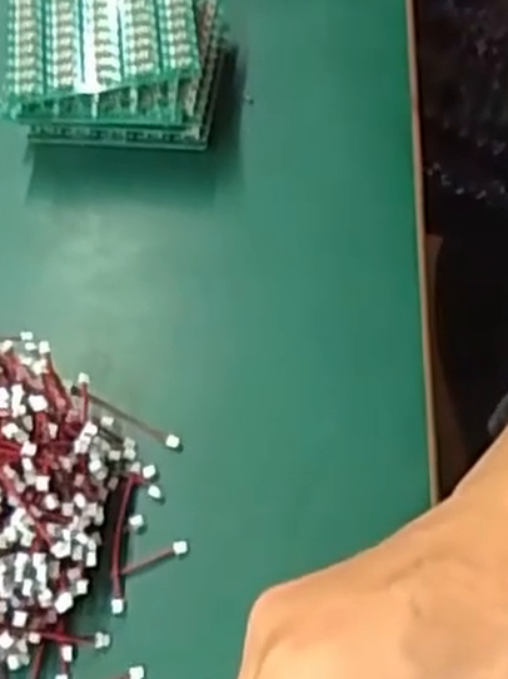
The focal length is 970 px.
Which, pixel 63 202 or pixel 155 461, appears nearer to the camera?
pixel 155 461

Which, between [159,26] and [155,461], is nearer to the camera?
[155,461]

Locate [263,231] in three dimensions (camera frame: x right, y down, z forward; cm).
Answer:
(0.4, -5.1, 44.6)

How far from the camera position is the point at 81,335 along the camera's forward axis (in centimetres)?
42.1

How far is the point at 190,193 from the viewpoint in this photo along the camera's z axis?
0.456 m

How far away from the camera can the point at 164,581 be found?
1.212ft

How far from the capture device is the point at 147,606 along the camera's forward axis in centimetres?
36.6

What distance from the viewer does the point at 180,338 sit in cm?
41.4

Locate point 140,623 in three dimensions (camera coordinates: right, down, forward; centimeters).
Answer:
(-4.1, 10.2, 36.4)

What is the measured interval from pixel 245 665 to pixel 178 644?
114 mm

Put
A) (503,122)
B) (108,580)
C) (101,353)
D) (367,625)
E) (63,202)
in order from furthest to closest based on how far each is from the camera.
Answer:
(503,122) > (63,202) > (101,353) > (108,580) > (367,625)

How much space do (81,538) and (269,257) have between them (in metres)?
0.152

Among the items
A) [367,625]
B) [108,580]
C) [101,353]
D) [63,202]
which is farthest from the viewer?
[63,202]

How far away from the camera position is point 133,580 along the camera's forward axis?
371mm

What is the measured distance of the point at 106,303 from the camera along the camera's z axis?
0.425 metres

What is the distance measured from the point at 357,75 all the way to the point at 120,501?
0.828 ft

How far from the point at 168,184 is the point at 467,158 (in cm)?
51.0

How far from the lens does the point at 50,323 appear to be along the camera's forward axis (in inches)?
16.83

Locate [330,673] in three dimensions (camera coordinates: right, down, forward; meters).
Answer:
(0.018, 0.075, 0.227)

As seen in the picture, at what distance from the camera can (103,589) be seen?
36.8cm

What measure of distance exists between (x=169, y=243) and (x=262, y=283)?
1.85 inches

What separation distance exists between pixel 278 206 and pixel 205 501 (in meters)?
0.147

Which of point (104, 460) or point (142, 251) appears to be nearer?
point (104, 460)
